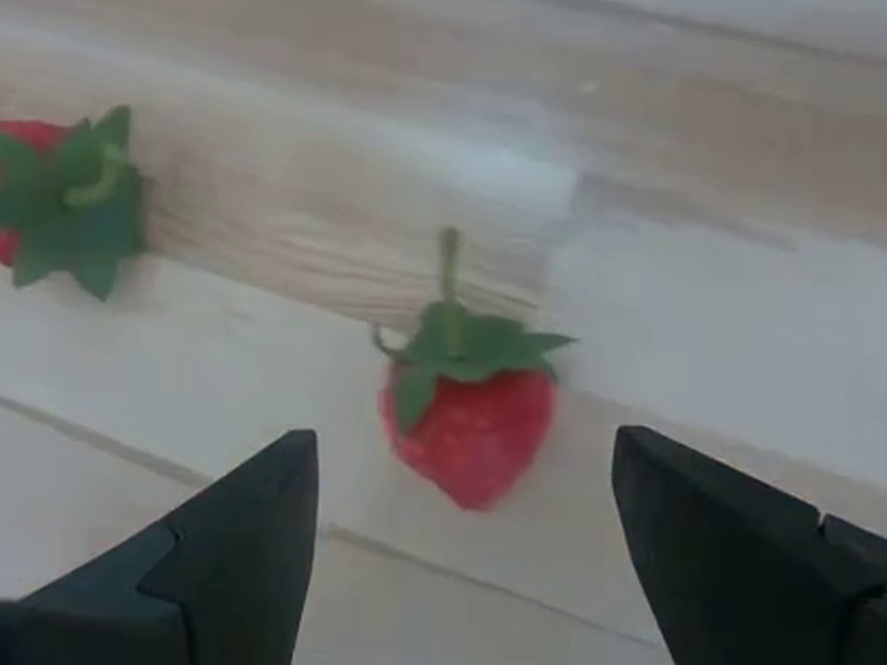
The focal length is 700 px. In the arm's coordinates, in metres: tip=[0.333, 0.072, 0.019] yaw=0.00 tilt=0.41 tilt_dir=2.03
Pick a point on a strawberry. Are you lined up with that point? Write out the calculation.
Strawberry: at (468, 397)
Spot straight below the gripper: (482, 431)
Error right in the picture: about -0.003 m
Error up in the picture: about 0.007 m
Picture right, in the arm's axes = (cos(yaw), sin(yaw)) = (cos(0.00), sin(0.00)) = (1.000, 0.000)
Picture up, in the arm's axes = (-sin(yaw), cos(yaw)) = (0.000, 1.000)
Move = error right * picture right + error up * picture up = -0.003 * (1.000, 0.000) + 0.007 * (0.000, 1.000) = (-0.003, 0.007) m
New position = tip + move = (0.333, 0.072) + (-0.003, 0.007) = (0.330, 0.079) m
Distance to move = sqrt((-0.003)^2 + 0.007^2) = 0.008 m
Lined up (within 0.02 m)? 0.008 < 0.02, so yes
